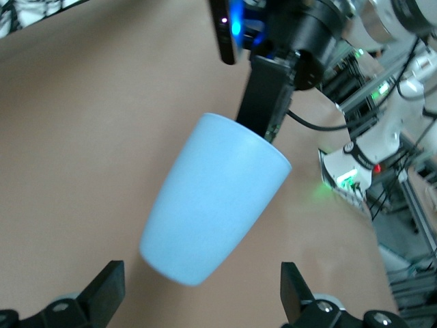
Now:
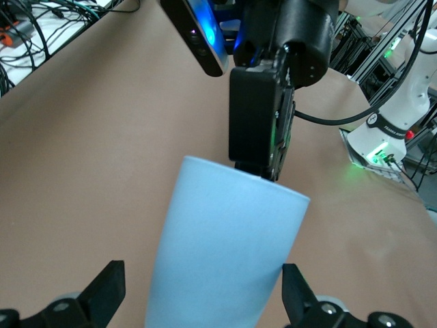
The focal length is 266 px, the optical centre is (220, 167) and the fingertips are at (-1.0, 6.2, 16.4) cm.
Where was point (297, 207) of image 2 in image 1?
[282, 168]
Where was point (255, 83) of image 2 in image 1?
[271, 70]
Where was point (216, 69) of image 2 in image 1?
[231, 58]
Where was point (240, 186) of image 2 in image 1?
[247, 141]
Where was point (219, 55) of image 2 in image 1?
[238, 46]
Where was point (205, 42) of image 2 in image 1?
[229, 31]
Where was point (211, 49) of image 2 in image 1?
[232, 39]
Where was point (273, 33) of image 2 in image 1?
[289, 39]
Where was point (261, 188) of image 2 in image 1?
[262, 146]
